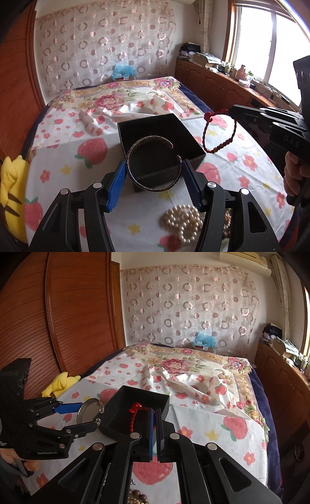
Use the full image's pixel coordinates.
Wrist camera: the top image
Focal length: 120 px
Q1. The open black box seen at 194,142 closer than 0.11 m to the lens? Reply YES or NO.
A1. NO

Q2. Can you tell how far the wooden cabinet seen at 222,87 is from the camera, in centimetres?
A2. 123.7

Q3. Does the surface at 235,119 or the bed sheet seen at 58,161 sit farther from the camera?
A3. bed sheet seen at 58,161

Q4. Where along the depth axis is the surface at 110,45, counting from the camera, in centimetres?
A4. 137.5

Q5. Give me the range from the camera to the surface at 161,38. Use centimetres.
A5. 153.1

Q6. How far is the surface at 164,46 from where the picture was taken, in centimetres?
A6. 164.1

